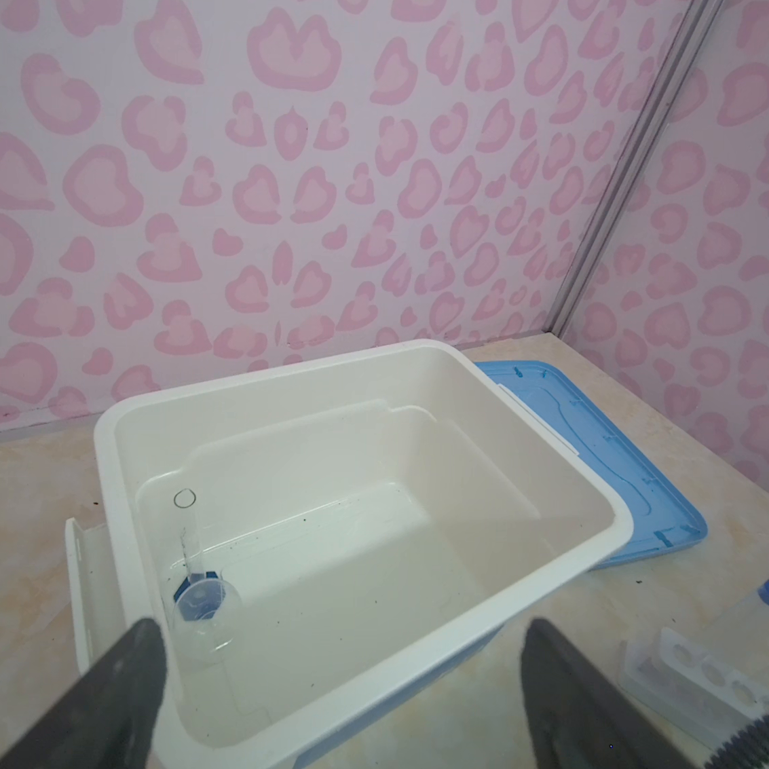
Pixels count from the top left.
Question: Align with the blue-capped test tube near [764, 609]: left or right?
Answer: right

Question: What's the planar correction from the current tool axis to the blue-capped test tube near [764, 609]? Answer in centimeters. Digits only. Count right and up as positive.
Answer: (30.1, -18.5)

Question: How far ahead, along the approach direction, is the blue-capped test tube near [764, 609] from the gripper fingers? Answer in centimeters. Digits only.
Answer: 15.2

